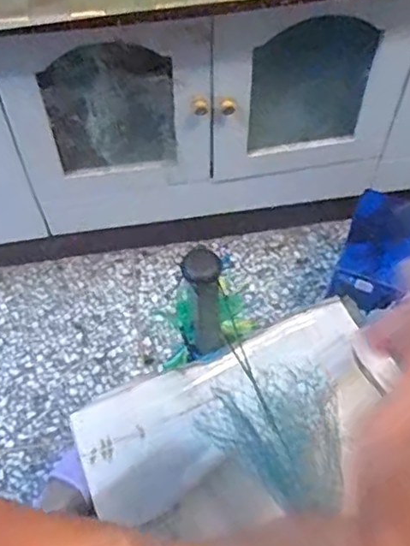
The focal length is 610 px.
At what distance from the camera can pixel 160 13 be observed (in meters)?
0.82

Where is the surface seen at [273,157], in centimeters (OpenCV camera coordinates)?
(13.7, -23.1, 120.6)

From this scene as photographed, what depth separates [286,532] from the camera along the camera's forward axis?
283mm

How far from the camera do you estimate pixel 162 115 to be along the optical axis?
1053 mm

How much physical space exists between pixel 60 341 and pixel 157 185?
0.40 meters

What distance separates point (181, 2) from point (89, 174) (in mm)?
441

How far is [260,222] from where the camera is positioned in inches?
55.00

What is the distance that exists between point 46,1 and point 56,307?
0.71 meters

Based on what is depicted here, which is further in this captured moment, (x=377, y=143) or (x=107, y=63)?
(x=377, y=143)

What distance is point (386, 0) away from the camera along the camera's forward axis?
89.7 cm

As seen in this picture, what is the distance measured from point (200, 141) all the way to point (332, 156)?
282mm

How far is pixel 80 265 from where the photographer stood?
140.4cm

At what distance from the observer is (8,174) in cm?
114.7

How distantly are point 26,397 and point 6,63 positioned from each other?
690 mm

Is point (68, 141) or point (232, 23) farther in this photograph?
point (68, 141)

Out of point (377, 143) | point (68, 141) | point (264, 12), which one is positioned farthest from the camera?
point (377, 143)

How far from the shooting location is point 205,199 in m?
1.29

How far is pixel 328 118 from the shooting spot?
1.13 m

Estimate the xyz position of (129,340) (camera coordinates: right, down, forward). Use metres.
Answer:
(-0.162, 0.141, 1.326)

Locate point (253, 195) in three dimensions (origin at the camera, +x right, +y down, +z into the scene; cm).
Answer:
(10.4, -16.7, 130.2)

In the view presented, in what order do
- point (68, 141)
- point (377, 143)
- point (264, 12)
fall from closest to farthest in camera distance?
point (264, 12) → point (68, 141) → point (377, 143)

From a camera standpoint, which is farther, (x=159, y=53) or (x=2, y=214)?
(x=2, y=214)

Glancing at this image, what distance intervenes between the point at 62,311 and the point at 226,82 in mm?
638
